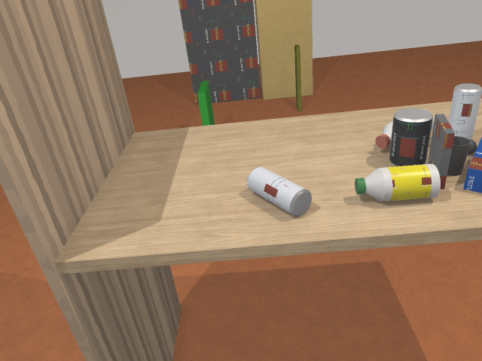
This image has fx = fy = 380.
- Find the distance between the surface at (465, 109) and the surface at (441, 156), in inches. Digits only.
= 8
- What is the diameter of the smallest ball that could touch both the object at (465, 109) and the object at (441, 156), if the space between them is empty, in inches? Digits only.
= 4
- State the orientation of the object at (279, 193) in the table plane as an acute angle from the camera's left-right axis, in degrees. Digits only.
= 54
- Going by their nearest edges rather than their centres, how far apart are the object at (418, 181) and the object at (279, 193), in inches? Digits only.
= 3
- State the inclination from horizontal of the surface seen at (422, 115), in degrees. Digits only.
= 1
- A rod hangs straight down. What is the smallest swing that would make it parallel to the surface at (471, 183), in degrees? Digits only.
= 0
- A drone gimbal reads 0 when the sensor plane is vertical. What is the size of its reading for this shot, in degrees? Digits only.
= 30
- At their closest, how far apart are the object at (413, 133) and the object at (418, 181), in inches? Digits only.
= 3
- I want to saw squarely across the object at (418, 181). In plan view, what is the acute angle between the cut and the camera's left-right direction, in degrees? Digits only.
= 85
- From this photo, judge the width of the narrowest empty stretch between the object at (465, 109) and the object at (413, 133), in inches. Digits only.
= 3
